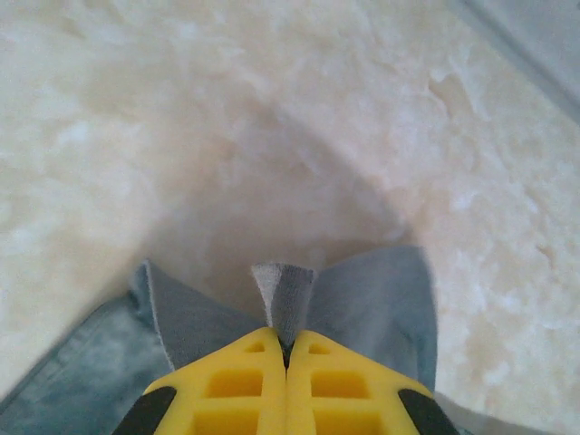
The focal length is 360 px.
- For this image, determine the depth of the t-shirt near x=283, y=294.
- About 93mm.
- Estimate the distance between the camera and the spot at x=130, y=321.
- About 188mm.
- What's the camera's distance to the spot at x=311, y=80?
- About 224mm.
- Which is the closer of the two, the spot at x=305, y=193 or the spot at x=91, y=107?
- The spot at x=91, y=107.
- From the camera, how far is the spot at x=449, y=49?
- About 258mm.
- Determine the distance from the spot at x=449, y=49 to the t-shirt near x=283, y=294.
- About 250mm.
